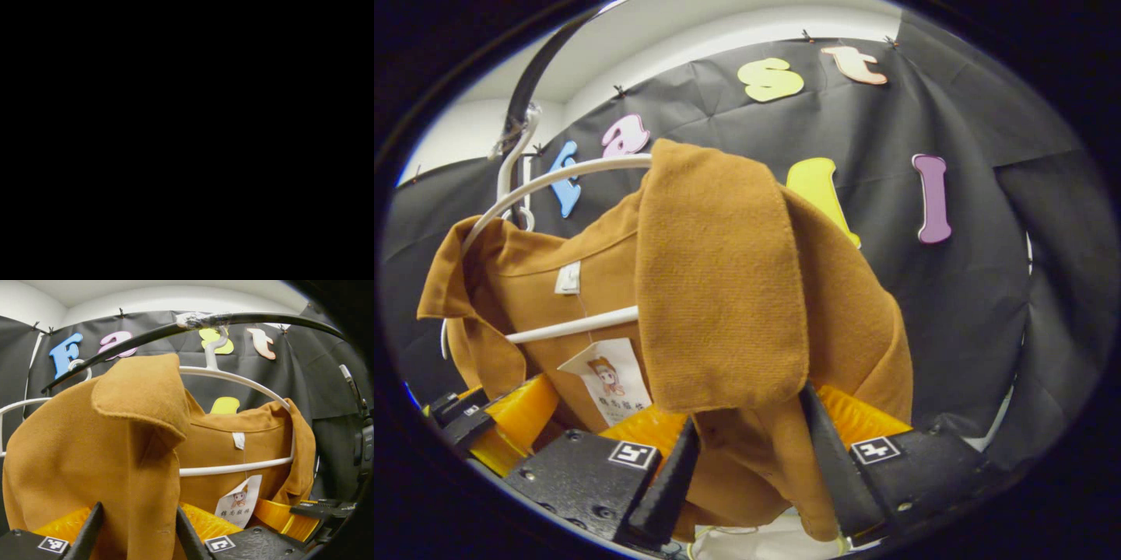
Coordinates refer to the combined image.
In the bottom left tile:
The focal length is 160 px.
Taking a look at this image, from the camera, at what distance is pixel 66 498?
70 millimetres

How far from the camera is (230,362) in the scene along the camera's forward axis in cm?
72.4

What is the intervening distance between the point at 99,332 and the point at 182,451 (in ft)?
3.16

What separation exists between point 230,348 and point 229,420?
2.373 feet

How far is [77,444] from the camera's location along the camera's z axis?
0.257ft

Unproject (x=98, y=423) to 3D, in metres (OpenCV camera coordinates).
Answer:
(-0.052, 0.001, 0.084)

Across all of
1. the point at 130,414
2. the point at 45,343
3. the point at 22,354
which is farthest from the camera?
the point at 45,343

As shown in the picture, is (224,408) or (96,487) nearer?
(96,487)

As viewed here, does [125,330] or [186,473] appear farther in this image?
[125,330]

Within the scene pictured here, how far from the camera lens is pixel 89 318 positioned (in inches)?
28.22

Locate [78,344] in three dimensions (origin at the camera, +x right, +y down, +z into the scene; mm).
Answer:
(-575, -529, 679)

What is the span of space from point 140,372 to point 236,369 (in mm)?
745

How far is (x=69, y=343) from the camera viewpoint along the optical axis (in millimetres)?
664

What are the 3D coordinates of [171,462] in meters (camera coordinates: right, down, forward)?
(-0.008, 0.028, 0.089)

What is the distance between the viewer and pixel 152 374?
0.245 feet

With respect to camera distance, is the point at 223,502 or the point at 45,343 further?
the point at 45,343

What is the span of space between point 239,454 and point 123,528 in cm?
13.4

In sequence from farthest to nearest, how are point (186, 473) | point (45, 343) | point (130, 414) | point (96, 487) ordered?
point (45, 343), point (186, 473), point (96, 487), point (130, 414)

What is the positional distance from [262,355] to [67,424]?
92.8cm

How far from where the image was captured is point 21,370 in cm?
49.1

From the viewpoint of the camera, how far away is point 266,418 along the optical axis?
18.2 centimetres

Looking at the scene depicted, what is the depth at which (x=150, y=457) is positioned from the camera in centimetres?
8.5

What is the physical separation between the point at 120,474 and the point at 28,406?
0.93 meters
